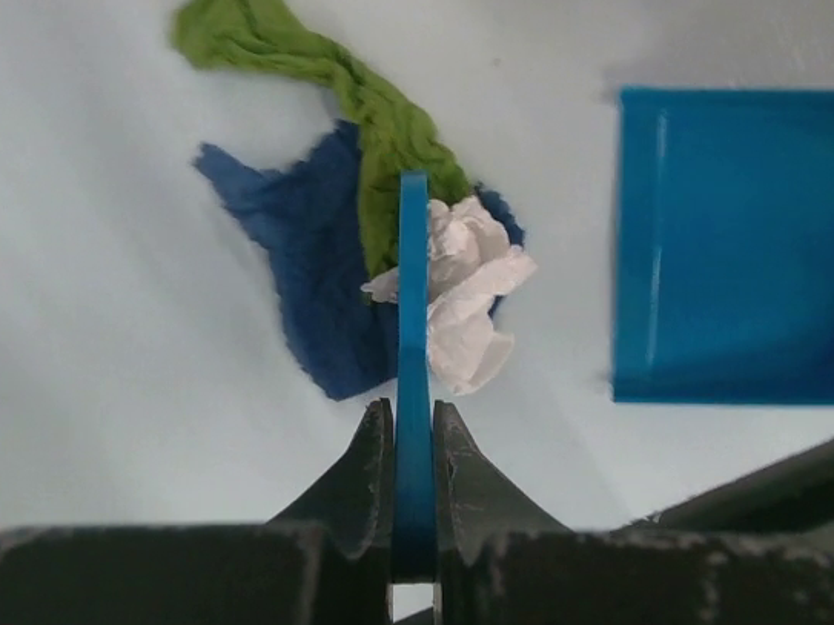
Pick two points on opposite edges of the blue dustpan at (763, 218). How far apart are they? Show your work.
Physical size ≈ 12.8 cm
Edge pixels: (761, 403), (766, 93)
Size in pixels = sqrt((766 - 761)^2 + (403 - 93)^2) = 310 px
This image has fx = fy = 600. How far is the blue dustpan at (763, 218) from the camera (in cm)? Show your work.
Depth = focal length * physical size / size in pixels = 600 * 12.8 / 310 = 24.8 cm
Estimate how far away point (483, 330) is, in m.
0.243
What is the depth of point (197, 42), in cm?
22.3
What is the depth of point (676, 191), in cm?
24.0
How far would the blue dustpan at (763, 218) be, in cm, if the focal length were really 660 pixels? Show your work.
Depth = focal length * physical size / size in pixels = 660 * 12.8 / 310 = 27.3 cm
